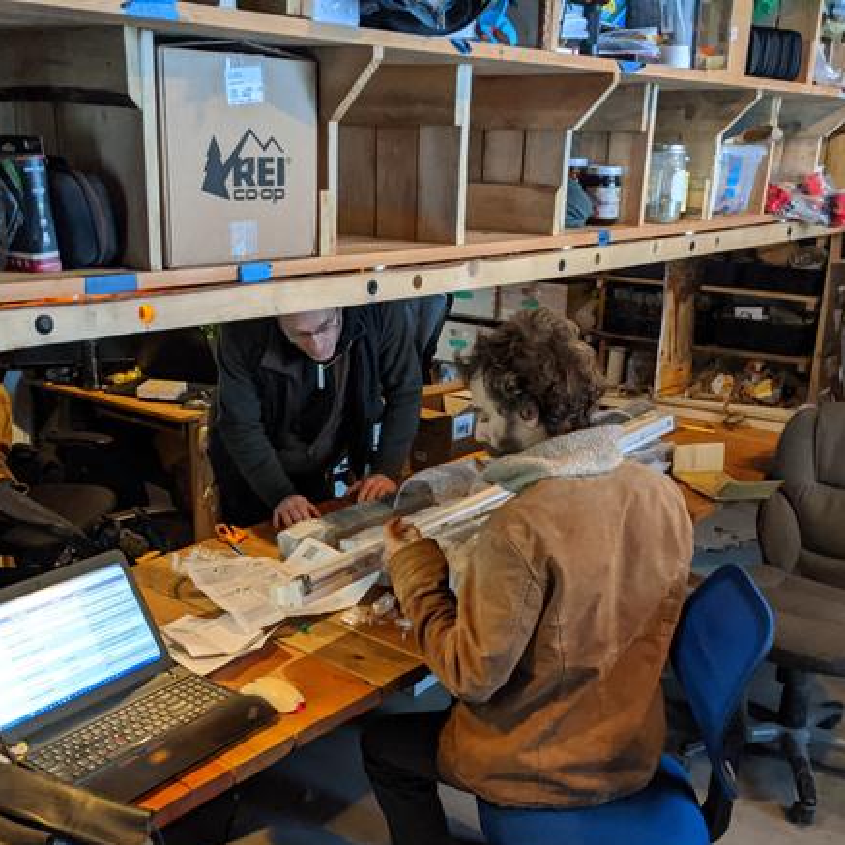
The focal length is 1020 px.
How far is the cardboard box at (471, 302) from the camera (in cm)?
509.4
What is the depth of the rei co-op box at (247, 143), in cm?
155.2
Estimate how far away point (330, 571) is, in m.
2.188
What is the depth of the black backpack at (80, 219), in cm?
145.9
